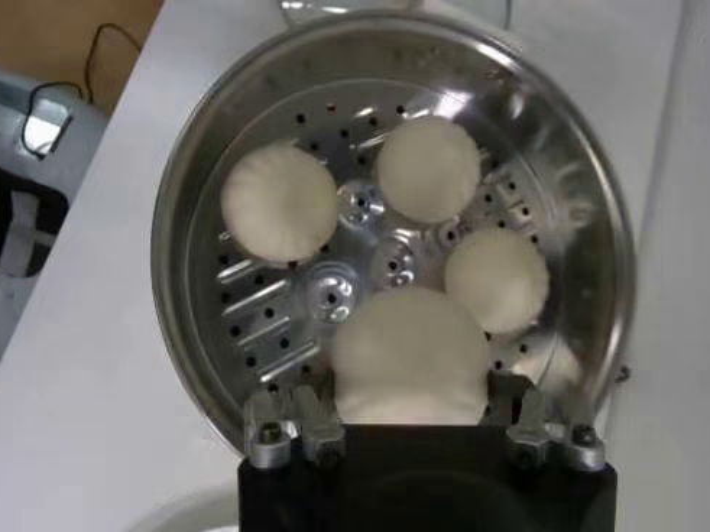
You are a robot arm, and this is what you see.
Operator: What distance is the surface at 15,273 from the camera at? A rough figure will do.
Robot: around 89 cm
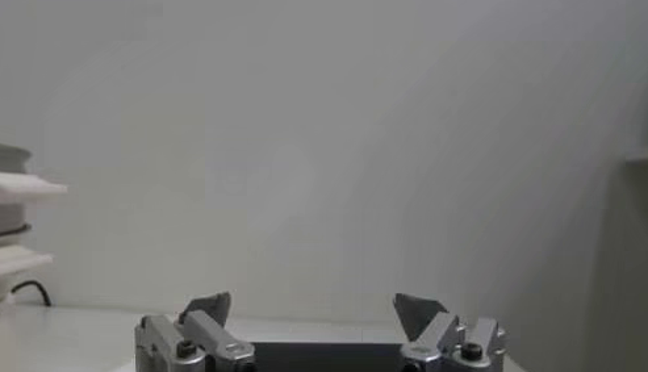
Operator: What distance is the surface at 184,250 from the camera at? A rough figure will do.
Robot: around 66 cm
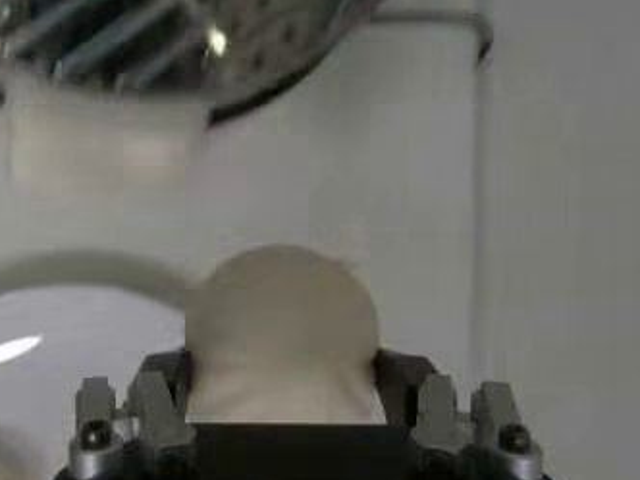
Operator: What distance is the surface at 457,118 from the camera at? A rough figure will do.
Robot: around 59 cm
